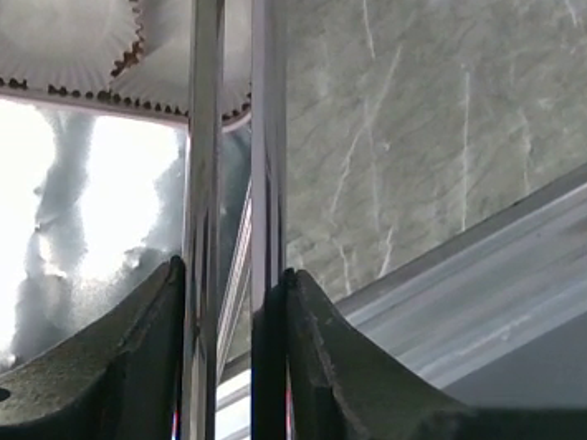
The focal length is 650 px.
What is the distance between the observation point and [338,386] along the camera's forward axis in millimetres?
82

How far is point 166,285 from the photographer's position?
125 millimetres

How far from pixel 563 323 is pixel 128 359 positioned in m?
0.390

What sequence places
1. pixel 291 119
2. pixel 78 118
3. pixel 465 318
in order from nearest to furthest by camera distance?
pixel 78 118 → pixel 291 119 → pixel 465 318

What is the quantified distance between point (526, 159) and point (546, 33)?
69 millimetres

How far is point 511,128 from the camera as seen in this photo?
351mm

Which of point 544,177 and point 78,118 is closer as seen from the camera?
point 78,118

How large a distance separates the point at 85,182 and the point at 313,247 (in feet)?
0.416

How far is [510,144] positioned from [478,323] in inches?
4.67

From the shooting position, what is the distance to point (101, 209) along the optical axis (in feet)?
1.065

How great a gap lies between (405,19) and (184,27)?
10.9 cm

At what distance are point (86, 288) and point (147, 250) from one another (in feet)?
0.131

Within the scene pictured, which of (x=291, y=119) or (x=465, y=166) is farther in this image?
(x=465, y=166)

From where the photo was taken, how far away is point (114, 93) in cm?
26.6

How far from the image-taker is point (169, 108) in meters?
0.270

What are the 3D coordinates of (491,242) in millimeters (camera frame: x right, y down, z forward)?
(115, 13, 382)

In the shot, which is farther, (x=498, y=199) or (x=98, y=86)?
(x=498, y=199)

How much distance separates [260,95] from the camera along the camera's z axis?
0.458 ft

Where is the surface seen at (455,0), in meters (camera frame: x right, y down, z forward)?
(0.078, -0.106, 0.312)

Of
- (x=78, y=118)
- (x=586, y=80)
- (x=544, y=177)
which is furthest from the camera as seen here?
(x=544, y=177)

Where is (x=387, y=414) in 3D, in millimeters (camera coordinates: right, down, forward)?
(10, 21, 72)

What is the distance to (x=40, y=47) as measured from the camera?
0.255m

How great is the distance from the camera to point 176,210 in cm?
33.3
